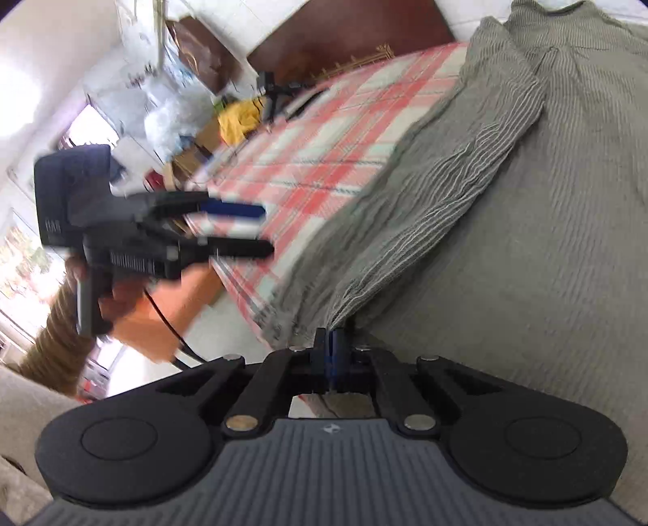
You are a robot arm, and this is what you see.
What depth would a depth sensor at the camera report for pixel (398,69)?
534 mm.
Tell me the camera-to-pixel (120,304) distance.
208 mm.
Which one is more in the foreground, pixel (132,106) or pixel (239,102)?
Pixel (239,102).
